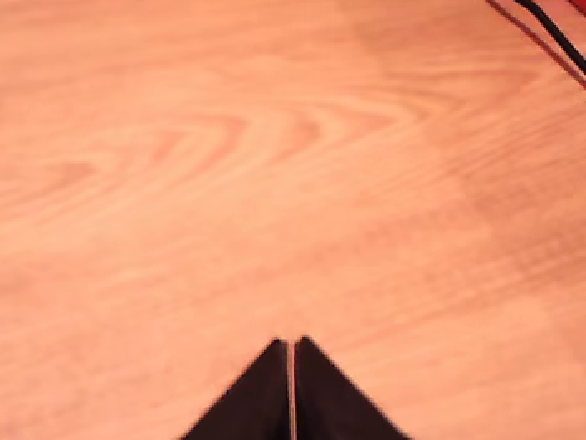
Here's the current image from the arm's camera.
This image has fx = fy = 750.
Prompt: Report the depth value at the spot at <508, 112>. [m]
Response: 0.314 m

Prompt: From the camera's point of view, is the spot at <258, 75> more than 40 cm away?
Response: no

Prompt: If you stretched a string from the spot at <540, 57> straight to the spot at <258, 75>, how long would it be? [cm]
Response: 12.9 cm

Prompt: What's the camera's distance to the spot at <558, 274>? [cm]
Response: 25.4 cm

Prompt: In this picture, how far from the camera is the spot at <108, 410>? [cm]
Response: 21.1 cm

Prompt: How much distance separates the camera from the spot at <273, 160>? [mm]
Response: 287 mm

